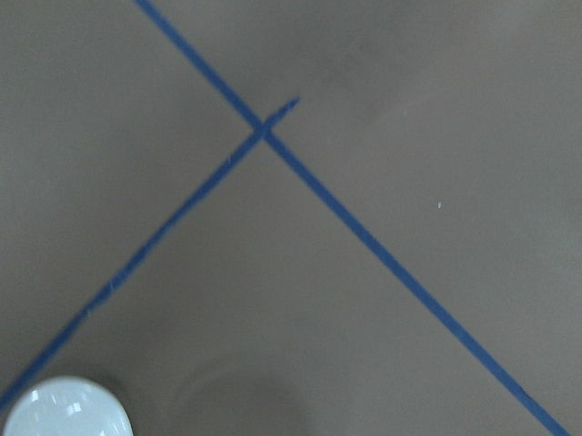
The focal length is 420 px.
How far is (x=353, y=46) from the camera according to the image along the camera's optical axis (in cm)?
34.9

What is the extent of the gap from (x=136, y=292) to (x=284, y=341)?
0.419ft

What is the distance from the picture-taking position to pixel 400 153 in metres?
0.344

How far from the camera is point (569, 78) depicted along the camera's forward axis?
13.33 inches

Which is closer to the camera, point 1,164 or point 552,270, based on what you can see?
point 552,270

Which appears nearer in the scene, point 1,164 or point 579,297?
point 579,297

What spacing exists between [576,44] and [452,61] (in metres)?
0.101

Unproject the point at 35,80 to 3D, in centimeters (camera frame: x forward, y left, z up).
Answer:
(36.3, 22.1, 12.1)

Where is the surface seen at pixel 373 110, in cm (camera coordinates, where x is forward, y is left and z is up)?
(34.6, -6.7, 9.0)

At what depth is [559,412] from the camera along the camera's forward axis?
32.7 cm

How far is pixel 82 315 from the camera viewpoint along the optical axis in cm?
35.0

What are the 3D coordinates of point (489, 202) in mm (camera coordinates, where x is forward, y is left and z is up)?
(338, -159, 14)

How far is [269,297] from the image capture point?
1.125 ft

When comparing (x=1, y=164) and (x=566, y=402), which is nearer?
(x=566, y=402)

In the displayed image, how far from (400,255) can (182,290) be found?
0.180 metres

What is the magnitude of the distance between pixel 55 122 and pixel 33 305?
157 millimetres

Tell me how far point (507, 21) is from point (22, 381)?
1.639 feet

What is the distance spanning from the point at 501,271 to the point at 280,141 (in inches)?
8.11

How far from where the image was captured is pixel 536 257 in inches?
13.17

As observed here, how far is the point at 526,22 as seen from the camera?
34.2 cm

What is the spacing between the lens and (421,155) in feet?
1.124
